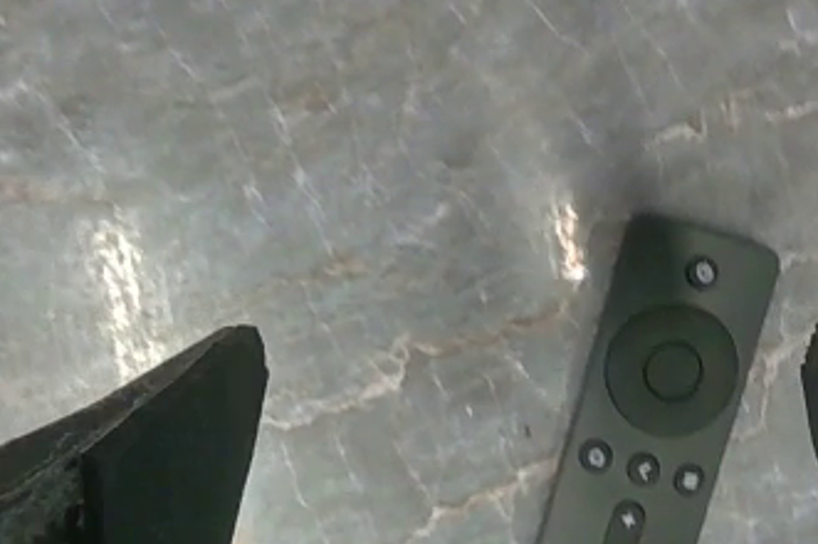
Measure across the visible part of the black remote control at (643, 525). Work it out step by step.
Physical size ≈ 3.6 cm
Endpoints: (552, 498), (694, 540)
Size in the image = √((694 - 552)² + (540 - 498)²) = 148 px
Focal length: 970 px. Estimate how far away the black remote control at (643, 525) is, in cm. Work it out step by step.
Depth = focal length · physical size / size in the image = 970 · 3.6 / 148 = 23.6 cm
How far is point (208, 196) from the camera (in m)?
0.232
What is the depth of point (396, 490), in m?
0.242
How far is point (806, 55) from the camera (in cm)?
24.2
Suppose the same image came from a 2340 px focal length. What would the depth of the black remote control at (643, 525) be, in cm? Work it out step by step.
Depth = focal length · physical size / size in the image = 2340 · 3.6 / 148 = 56.9 cm
